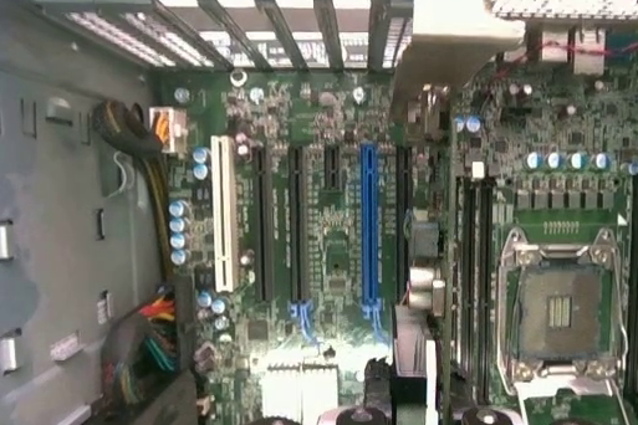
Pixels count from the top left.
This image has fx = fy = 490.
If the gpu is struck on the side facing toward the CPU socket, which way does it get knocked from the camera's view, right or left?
left
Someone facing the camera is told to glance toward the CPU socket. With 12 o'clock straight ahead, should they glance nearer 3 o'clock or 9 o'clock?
9 o'clock
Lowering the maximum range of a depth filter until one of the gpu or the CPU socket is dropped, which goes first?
the CPU socket
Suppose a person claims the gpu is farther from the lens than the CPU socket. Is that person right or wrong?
wrong
